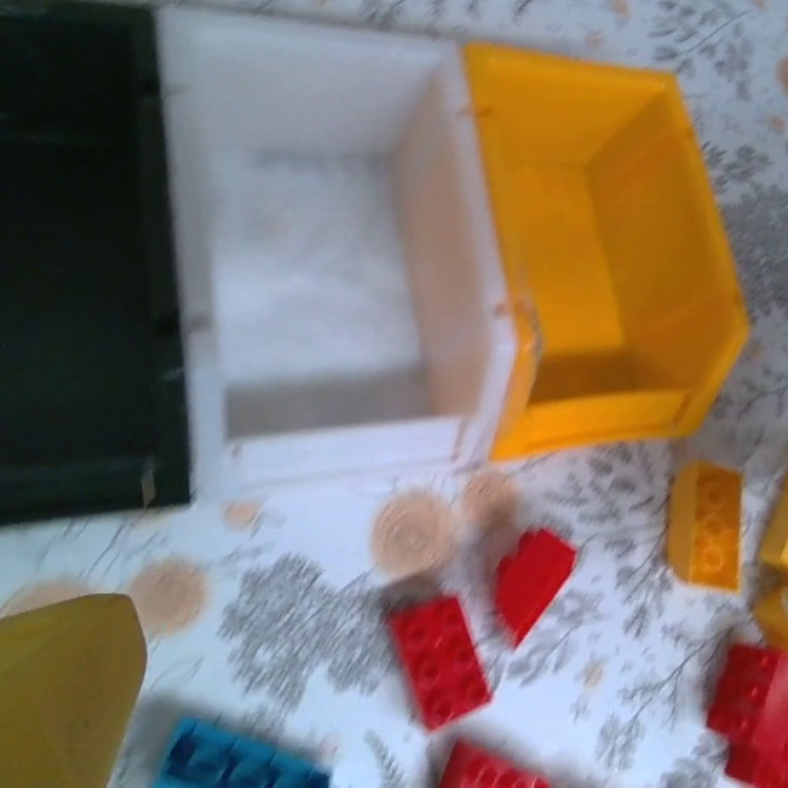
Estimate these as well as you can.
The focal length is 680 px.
Input: Please compare the white bin located at 351,341 and the orange-yellow bin located at 629,315 and say which is nearer to the camera.
Output: white bin
Input: What's the physical length of the yellow brick located at 703,540? [cm] Leave out the unit.
Output: 6.3
Input: How long is the white bin located at 351,341 in reality? [cm] Leave out the unit.
Output: 18.1
Input: What's the white bin located at 351,341's width? [cm] Leave out the unit.
Output: 11.9
